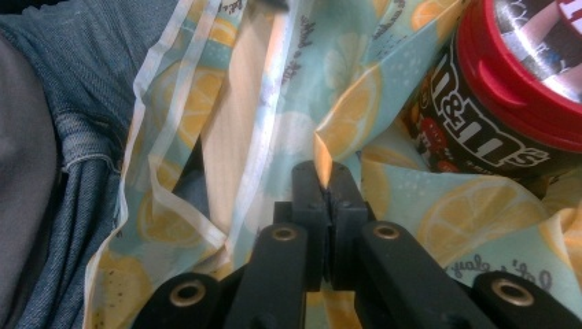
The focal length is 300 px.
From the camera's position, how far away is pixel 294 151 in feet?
0.315

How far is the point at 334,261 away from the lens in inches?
2.91

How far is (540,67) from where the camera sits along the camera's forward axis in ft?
0.236

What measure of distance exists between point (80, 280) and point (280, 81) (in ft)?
0.570

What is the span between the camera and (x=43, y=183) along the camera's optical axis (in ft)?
0.570

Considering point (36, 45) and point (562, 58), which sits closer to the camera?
point (562, 58)

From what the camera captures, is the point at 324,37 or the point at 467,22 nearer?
the point at 467,22

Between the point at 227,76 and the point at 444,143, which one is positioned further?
the point at 227,76

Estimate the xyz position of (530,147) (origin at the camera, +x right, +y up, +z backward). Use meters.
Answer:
(0.070, 0.005, -0.086)

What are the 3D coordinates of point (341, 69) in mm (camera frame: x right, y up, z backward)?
(18, 34, -105)

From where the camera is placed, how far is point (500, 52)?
75 mm

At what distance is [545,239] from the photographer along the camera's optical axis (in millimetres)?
66

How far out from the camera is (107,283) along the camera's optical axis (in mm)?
86

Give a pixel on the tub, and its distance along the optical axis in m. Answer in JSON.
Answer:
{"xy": [507, 88], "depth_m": 0.077}

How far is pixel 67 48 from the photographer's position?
0.227m

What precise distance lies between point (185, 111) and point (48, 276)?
0.128 m

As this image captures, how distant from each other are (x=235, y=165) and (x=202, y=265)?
2.02 inches

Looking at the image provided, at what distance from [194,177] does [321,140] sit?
8.8cm
